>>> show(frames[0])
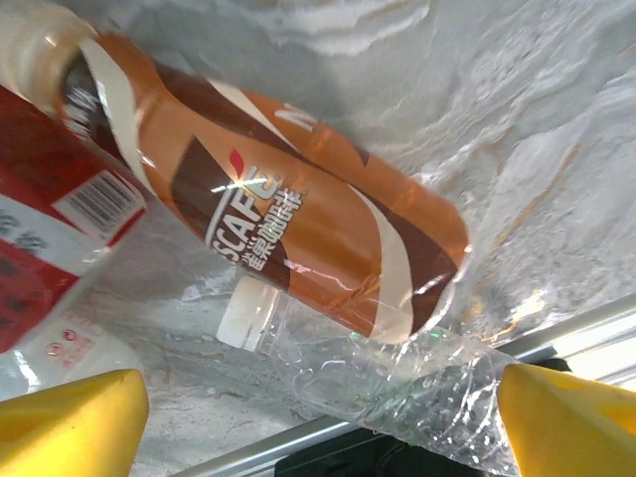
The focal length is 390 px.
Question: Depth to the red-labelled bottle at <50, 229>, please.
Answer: I'd say 4.5 in.

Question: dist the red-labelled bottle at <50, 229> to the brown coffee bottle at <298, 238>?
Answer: Looks like 2.9 in.

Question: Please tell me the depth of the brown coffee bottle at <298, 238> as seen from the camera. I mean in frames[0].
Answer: Somewhere near 4.5 in.

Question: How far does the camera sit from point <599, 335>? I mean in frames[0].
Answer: 8.4 in.

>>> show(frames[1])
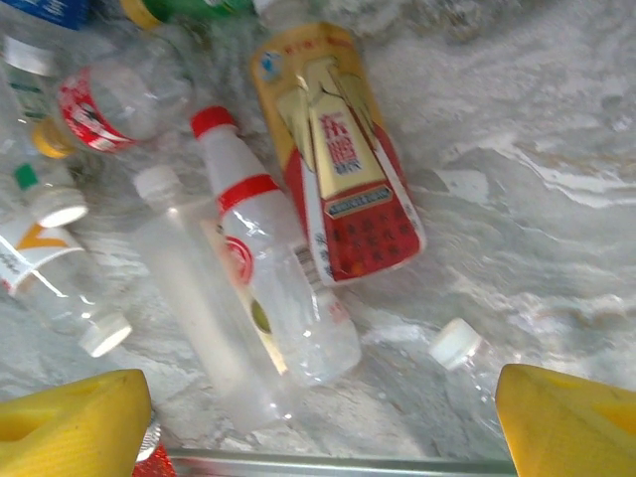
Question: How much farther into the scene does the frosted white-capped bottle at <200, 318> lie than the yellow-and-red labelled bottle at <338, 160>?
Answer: That's about 2.9 in.

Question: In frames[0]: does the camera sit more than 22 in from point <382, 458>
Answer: No

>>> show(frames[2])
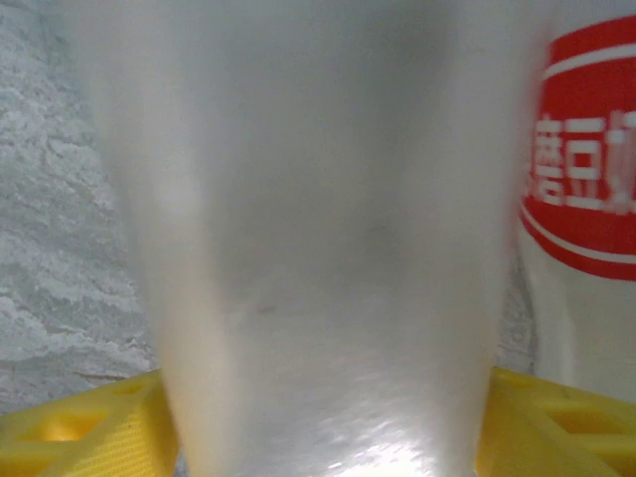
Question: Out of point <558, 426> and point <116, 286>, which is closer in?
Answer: That's point <558, 426>.

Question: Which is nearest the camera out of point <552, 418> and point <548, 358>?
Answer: Point <552, 418> is closest.

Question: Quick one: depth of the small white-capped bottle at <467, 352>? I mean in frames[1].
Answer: Around 9.6 in.

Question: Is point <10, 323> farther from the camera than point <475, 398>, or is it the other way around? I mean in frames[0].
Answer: Point <475, 398>.

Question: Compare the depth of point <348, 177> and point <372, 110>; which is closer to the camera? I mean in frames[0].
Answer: Point <348, 177>, it seems.

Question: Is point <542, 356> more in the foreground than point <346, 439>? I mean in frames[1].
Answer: Yes

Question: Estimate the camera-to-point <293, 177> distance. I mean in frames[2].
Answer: It's 3.9 in away.

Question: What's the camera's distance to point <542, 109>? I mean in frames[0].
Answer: The depth is 6.1 in.

